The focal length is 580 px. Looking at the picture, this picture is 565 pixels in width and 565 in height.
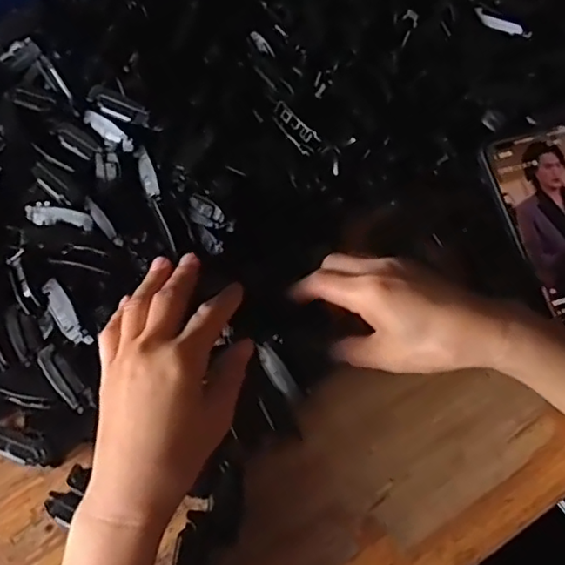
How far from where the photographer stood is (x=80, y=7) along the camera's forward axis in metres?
0.439

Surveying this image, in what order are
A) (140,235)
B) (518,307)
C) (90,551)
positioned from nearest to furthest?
(90,551) < (518,307) < (140,235)

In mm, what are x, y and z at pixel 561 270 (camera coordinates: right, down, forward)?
(196, -9, 394)

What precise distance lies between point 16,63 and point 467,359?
15.39 inches

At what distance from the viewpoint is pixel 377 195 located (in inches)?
17.06

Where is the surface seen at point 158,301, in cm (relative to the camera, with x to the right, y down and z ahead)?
(-7.1, 1.1, 33.9)

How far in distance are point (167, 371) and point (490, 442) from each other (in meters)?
0.212

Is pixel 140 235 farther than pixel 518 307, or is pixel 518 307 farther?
pixel 140 235

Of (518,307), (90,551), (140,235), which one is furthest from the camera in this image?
(140,235)

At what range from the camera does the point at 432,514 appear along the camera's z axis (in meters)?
0.355

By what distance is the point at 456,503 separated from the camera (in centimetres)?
35.5

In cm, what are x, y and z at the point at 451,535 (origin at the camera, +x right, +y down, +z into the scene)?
(10.1, 15.1, 34.7)

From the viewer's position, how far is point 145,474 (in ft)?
0.955

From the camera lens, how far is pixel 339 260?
1.240 ft

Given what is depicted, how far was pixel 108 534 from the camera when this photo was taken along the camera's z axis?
0.286 m

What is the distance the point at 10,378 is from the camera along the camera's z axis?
377mm

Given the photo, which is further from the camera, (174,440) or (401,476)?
(401,476)

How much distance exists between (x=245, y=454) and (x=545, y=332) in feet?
0.642

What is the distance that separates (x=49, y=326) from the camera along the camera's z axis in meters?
0.385

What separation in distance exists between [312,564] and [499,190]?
0.912 feet

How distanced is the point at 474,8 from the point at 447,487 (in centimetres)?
38.0

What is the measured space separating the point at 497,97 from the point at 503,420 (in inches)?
9.73

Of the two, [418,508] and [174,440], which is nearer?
[174,440]
